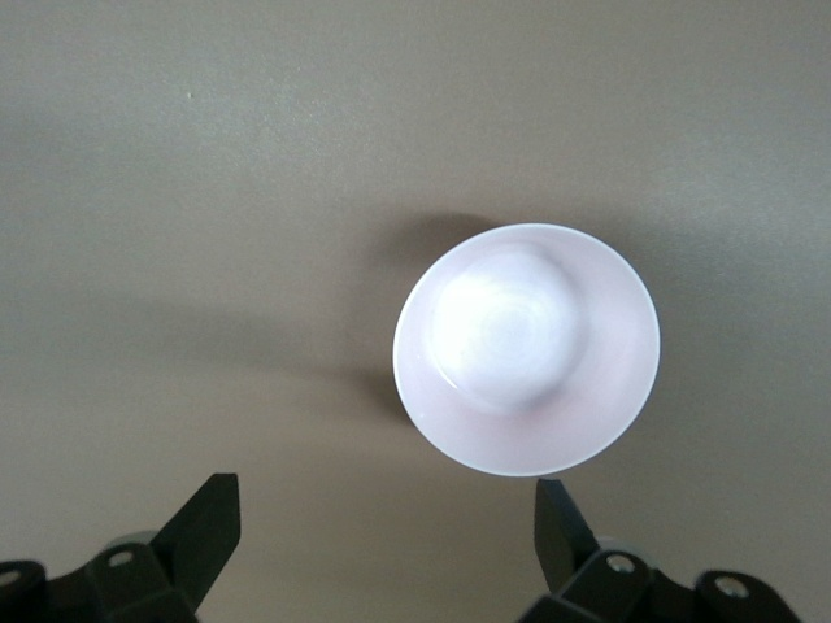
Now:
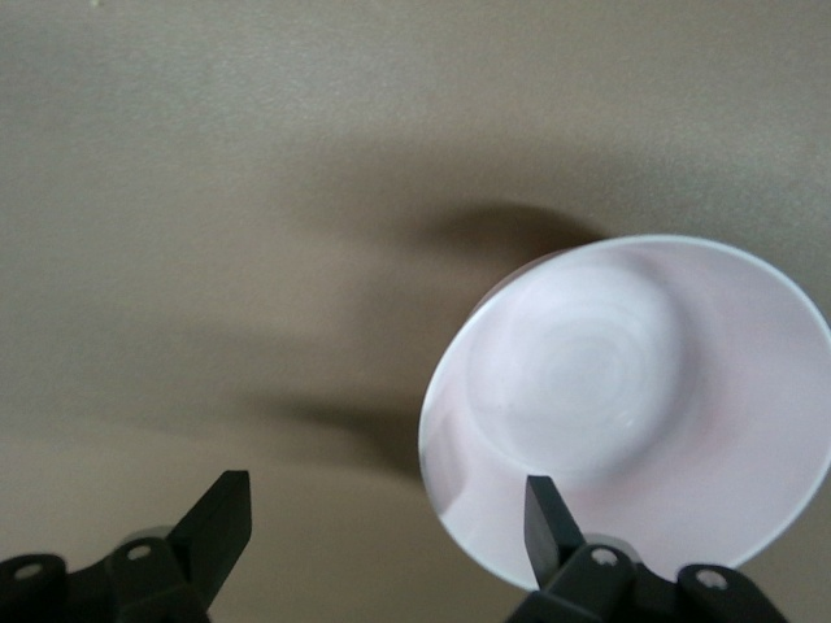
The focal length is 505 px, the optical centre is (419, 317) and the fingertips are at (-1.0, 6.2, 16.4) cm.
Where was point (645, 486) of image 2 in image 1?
[558, 410]
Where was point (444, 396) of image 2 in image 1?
[414, 352]
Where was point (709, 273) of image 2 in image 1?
[581, 254]
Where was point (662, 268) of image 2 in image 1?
[554, 251]
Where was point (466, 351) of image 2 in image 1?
[428, 320]
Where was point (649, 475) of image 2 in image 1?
[560, 403]
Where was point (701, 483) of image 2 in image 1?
[592, 404]
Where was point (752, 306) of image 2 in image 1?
[609, 276]
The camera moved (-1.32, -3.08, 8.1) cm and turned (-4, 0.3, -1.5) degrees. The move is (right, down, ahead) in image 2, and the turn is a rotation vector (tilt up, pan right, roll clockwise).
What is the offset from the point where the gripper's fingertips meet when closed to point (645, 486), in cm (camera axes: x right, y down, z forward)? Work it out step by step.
In image 1: (558, 410)
Lens distortion: small
Without the rotation = (558, 410) rotated by (4, -0.3, 1.5) degrees = (552, 377)
Parallax in y = 377 - 486 = -109 px
Pixels from centre = 377 - 317 = 60 px
Depth = (focal length * move down - pixels from centre * move ahead) / parallax = (505 * (-3.08) - 60 * 8.1) / (-109) = (-1555.4 - 486) / (-109) = -2041.4 / (-109) = 18.7 cm
Right of the camera = (x - centre x) * depth / focal length = (645 - 419) * 18.7 / 505 = 8.4 cm
Down from the camera = (y - centre y) * depth / focal length = (486 - 317) * 18.7 / 505 = 6.3 cm
From the fingertips = (right, down, depth) - fingertips = (8.4, 6.3, 18.7) - (-1.0, 6.2, 16.4) = (9.4, 0.1, 2.3) cm
Between the fingers? no
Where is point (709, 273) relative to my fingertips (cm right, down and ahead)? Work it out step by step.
In image 1: (581, 254)
Lens distortion: small
Without the rotation = (581, 254) rotated by (4, -0.3, 1.5) degrees = (582, 222)
Parallax in x = 582 - 709 = -127 px
Pixels from centre = 582 - 419 = 163 px
Depth = (focal length * move right - pixels from centre * move ahead) / parallax = (505 * (-1.32) - 163 * 8.1) / (-127) = (-666.6 - 1320.3) / (-127) = -1986.9 / (-127) = 15.6 cm
Right of the camera = (x - centre x) * depth / focal length = (709 - 419) * 15.6 / 505 = 9.0 cm
Down from the camera = (y - centre y) * depth / focal length = (273 - 317) * 15.6 / 505 = -1.4 cm
From the fingertips = (right, down, depth) - fingertips = (9.0, -1.4, 15.6) - (-1.0, 6.2, 16.4) = (10.0, -7.6, -0.8) cm
Between the fingers? no
